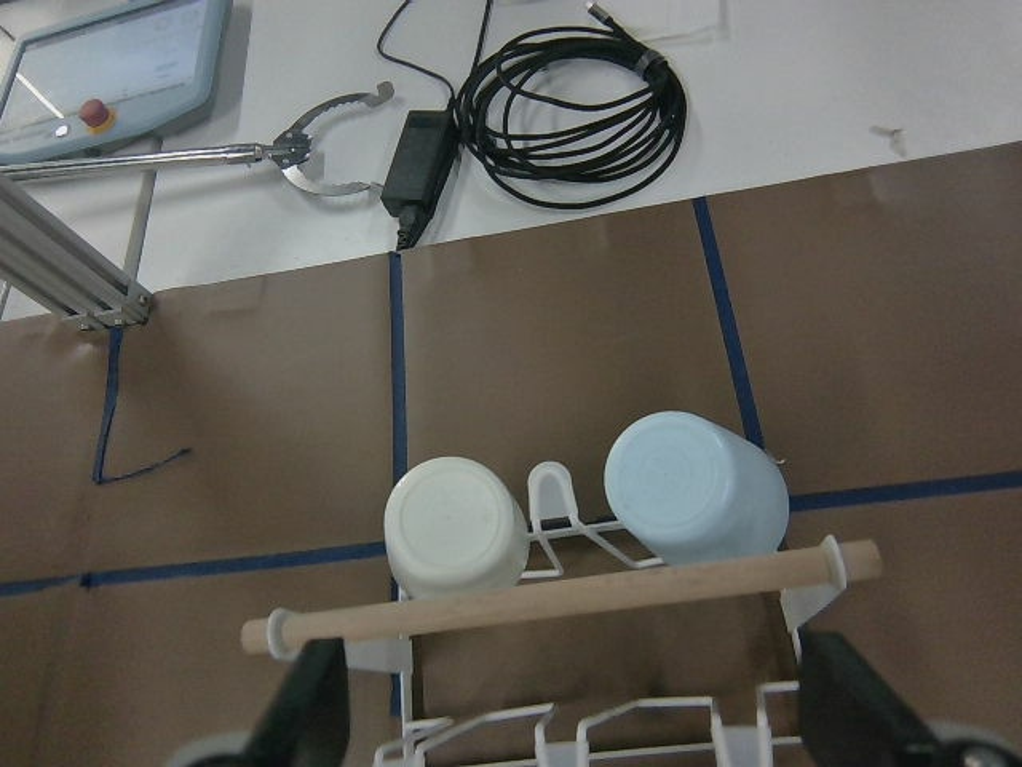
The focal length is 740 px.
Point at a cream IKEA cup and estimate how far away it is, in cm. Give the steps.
Location: (455, 536)
Edge pixels: (386, 535), (521, 514)
Size in pixels = √((521 − 386)² + (535 − 514)²) = 137 px
True size ≈ 6.1 cm
Depth = focal length × true size ÷ size in pixels = 740 × 6.1 ÷ 137 = 32.9 cm
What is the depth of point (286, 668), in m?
0.475
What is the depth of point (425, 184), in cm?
67.5
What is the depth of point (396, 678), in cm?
45.6
